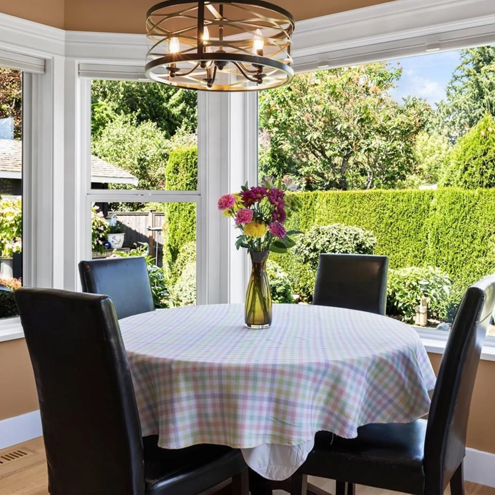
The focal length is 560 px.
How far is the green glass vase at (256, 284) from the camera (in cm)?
222.9
